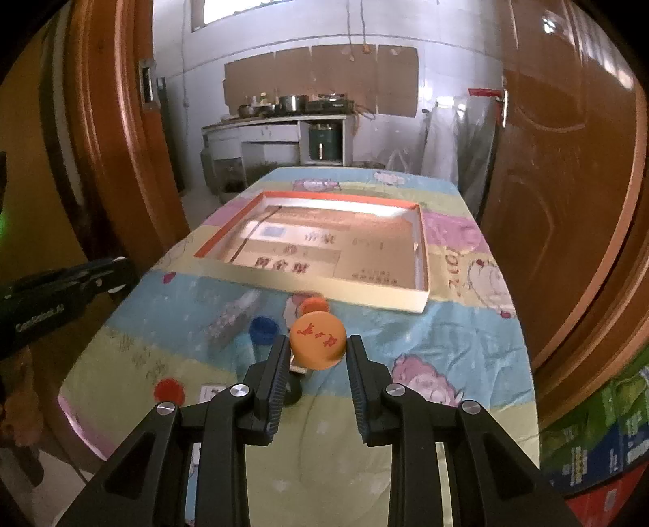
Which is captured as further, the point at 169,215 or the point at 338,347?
the point at 169,215

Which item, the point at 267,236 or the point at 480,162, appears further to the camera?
the point at 480,162

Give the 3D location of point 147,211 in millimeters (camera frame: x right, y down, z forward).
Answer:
(-284, -108, 330)

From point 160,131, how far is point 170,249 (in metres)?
0.210

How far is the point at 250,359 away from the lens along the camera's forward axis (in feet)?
0.712

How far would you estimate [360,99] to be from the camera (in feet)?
5.548

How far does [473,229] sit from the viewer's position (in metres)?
0.404

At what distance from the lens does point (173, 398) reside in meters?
0.182

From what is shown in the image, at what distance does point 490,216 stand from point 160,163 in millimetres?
1210

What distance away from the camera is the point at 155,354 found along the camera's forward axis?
0.226 meters

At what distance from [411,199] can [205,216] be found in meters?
1.945

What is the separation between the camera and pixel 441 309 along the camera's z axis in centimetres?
26.2

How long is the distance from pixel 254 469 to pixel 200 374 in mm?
108

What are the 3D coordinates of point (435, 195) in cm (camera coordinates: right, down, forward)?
(27.1, -19.3, 52.2)

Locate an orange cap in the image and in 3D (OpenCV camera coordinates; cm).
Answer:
(318,339), at (-0.1, 3.1, 12.1)

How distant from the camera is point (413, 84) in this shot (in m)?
1.483

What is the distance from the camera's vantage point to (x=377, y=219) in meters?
0.415

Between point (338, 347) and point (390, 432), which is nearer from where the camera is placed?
point (390, 432)
